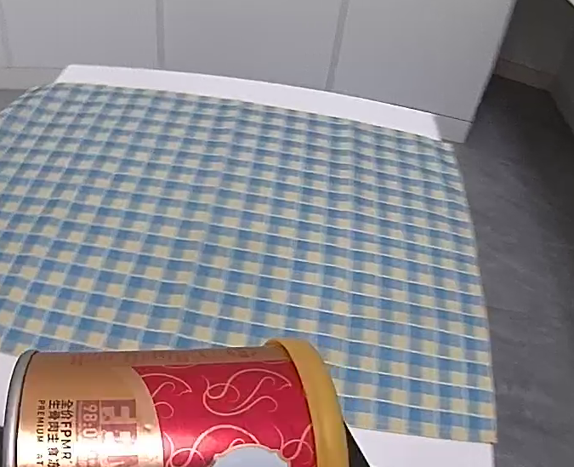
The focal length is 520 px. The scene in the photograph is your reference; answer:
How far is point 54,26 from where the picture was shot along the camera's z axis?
4.150 ft

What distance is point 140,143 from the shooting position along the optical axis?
59.4 cm

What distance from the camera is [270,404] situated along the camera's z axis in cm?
9.2

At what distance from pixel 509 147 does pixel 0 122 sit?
146.1 cm

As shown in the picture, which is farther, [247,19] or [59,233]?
[247,19]

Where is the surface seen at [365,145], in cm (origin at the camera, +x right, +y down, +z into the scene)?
(10.0, -11.0, 65.3)

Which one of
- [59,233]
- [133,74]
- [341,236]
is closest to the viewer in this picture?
[59,233]

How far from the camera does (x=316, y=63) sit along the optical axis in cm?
136.0

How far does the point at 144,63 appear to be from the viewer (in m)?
1.36

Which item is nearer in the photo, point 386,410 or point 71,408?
point 71,408

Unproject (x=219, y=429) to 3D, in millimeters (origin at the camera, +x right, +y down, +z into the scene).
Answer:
(-11, 34, 87)

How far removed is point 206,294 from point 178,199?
12.5cm

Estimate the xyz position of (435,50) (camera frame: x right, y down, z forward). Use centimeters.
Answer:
(41.1, -48.5, 130.7)

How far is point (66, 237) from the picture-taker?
18.92 inches

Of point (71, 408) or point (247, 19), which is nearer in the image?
point (71, 408)

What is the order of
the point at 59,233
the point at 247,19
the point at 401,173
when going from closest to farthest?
the point at 59,233
the point at 401,173
the point at 247,19

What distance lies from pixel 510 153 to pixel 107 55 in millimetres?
1229

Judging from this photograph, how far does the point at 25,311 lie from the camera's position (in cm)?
41.8

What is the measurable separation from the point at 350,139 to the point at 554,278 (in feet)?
2.77

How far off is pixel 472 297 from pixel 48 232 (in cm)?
43.2

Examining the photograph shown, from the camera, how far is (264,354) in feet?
0.34

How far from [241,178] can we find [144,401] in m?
0.50

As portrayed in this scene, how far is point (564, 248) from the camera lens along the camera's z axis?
1.29 meters
